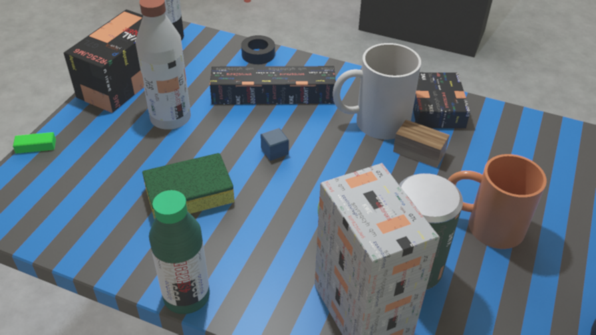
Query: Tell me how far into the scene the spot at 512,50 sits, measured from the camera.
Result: Around 91.2 inches.
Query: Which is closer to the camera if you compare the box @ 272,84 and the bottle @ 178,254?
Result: Looks like the bottle.
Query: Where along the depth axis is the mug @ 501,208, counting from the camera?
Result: Depth: 27.7 inches.
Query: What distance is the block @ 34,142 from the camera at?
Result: About 33.1 inches.
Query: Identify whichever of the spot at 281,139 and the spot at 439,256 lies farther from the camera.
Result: I think the spot at 281,139.
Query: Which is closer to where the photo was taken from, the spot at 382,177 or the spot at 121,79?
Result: It's the spot at 382,177.
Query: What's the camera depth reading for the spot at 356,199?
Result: It's 22.7 inches away.
